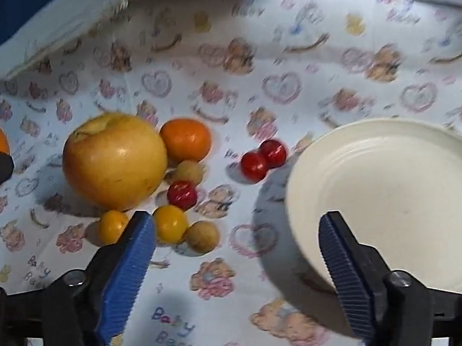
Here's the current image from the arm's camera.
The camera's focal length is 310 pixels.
Q: If I push the apple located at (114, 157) from its right side, will it move toward the centre or away from the centre of the photo? Format: JSON
A: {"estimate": "away from the centre"}
Q: After rotating the image 360 degrees, is the apple on the right or left of the small brown round fruit located at (202, 238)? Format: JSON
A: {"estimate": "left"}
Q: Of the two sideways gaps around the cream plate located at (419, 194), is the gap to the left border the larger one? Format: JSON
A: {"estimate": "yes"}
Q: To centre the cream plate located at (419, 194) by extending the frame, which side should I extend, left or right? Format: JSON
A: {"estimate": "right"}
Q: If your backpack had only a little room left, which would be easier to squeeze in: the apple or the small brown round fruit located at (202, 238)? Format: JSON
A: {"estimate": "the small brown round fruit"}
